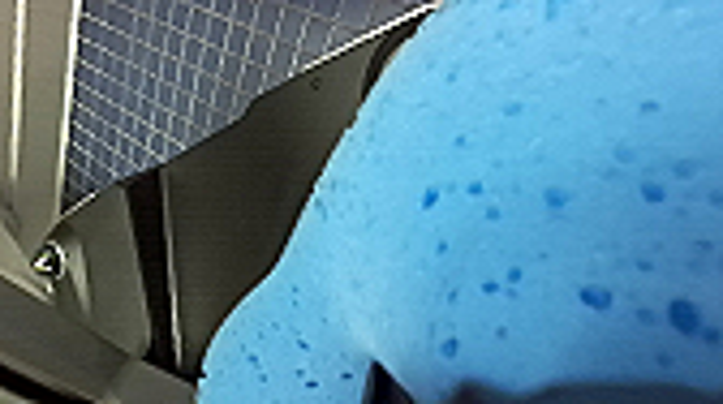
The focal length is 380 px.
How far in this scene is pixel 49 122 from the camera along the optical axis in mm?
888

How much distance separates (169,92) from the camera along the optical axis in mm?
722

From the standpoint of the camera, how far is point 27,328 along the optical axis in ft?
0.66

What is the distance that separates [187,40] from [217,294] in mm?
513

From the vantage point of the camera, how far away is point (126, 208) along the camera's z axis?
1.360 feet

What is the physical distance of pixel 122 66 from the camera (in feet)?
2.54

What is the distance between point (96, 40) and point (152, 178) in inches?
22.73

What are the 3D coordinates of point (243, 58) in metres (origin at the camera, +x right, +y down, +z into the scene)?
(-0.181, -0.248, 0.630)

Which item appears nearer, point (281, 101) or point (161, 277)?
point (281, 101)

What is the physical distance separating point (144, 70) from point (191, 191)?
0.48 m

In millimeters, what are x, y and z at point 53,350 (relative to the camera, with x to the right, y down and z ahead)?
(-165, 81, 207)

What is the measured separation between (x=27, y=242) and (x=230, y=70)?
2.722 ft

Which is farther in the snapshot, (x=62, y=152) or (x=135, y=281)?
(x=62, y=152)

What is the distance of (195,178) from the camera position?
1.349 feet

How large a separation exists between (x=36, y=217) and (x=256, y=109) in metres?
1.01

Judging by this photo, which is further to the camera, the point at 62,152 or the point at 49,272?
the point at 62,152

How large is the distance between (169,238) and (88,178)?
0.64 metres

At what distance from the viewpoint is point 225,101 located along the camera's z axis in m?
0.66

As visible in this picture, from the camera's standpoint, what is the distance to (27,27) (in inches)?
31.50

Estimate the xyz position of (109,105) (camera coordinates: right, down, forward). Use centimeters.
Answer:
(-52.7, -21.9, 81.6)

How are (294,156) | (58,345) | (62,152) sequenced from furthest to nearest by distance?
(62,152) > (294,156) > (58,345)

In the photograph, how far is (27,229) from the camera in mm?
994

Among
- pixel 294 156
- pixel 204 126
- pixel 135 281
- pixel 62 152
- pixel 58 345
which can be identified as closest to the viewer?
pixel 58 345
